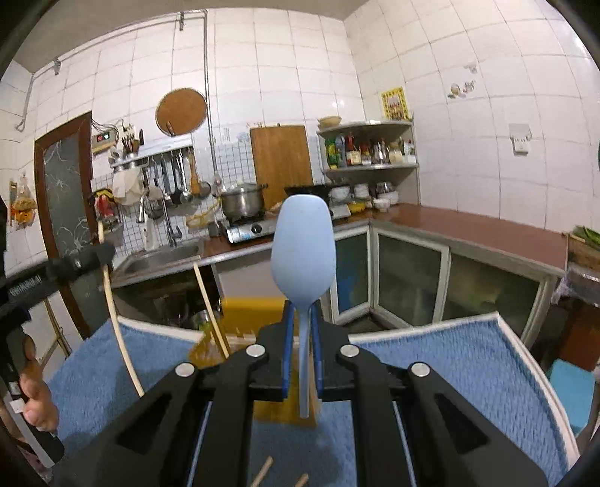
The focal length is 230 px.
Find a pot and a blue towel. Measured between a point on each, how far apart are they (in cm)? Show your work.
Pot: at (240, 202), depth ≈ 118.9 cm
Blue towel: at (473, 356), depth ≈ 28.9 cm
Offset across the image ≈ 76.1 cm
Depth offset = 118.9 - 28.9 = 90.0 cm
Straight-line distance = sqrt(offset across the image^2 + depth offset^2) = sqrt(76.1^2 + 90.0^2) = 117.9 cm
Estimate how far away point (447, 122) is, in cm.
113.2
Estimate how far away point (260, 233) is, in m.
1.14
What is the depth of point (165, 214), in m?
1.25
